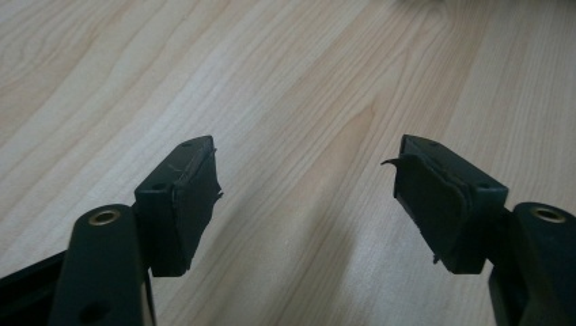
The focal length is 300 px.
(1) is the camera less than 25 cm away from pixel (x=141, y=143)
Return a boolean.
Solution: true
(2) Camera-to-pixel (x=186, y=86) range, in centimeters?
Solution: 14.3
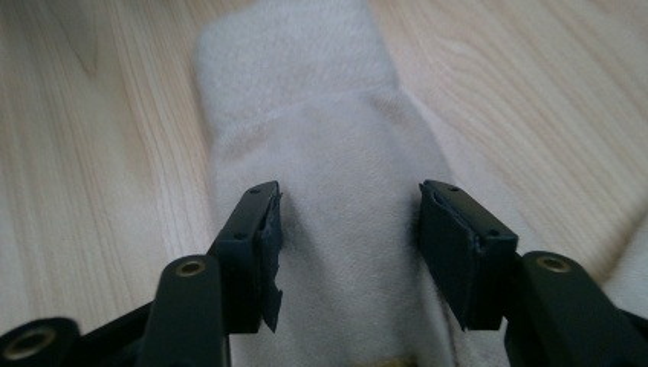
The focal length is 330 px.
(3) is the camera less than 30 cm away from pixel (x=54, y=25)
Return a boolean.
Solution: true
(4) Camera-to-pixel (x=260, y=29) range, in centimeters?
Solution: 14.7
